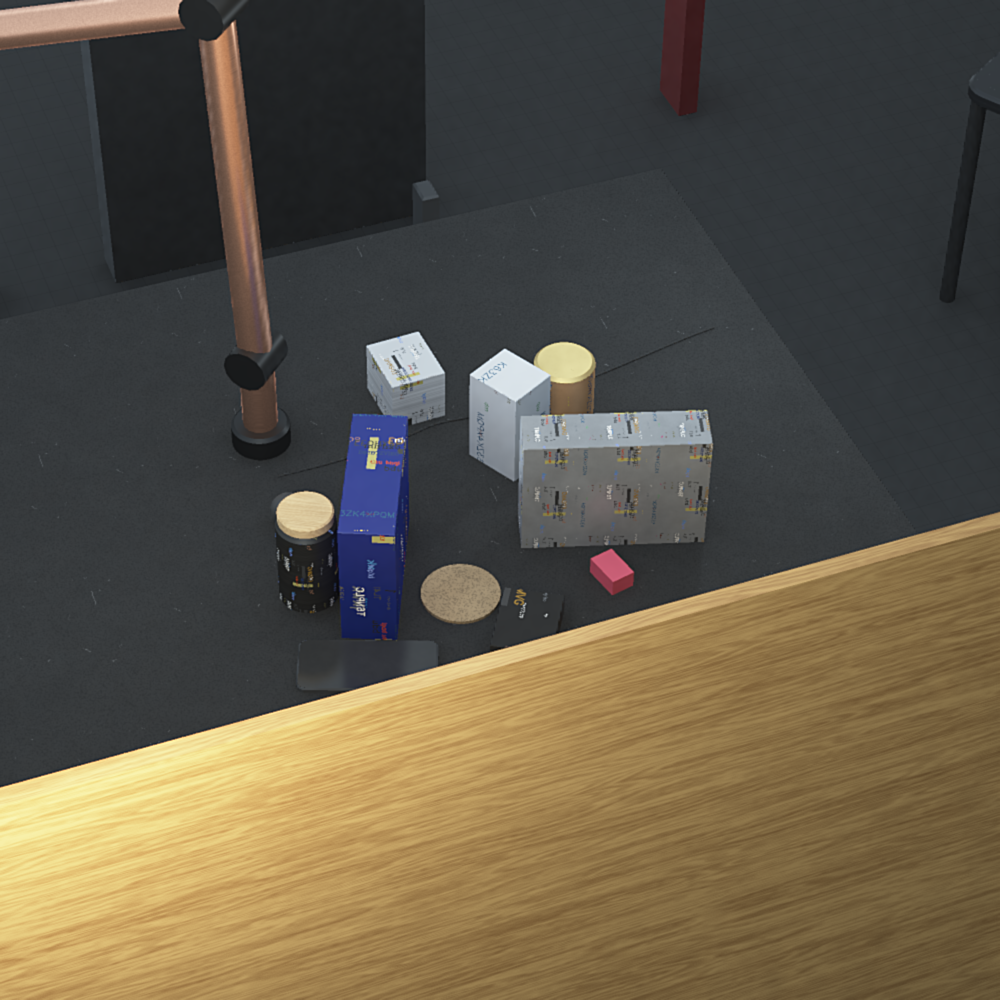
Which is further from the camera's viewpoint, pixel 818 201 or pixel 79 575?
pixel 818 201

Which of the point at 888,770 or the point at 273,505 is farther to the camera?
the point at 273,505

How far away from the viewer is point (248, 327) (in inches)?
124.79

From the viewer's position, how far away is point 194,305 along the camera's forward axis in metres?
3.51

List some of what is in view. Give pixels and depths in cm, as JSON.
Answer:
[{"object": "box", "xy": [406, 378], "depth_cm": 330.4}]

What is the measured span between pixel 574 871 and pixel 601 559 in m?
0.45

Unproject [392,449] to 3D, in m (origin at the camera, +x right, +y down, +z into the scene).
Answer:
(-0.122, -0.057, 3.068)

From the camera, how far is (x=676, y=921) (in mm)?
2967

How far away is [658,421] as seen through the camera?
10.243ft

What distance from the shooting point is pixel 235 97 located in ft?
9.70

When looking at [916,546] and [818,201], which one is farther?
[818,201]

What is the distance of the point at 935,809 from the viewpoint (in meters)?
3.01

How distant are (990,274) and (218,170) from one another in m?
2.24

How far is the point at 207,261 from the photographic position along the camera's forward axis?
4.90 metres

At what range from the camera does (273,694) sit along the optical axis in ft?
9.93

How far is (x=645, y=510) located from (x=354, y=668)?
396mm

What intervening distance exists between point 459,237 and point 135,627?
0.80m

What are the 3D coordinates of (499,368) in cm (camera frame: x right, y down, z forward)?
(-0.1, -15.6, 322.9)
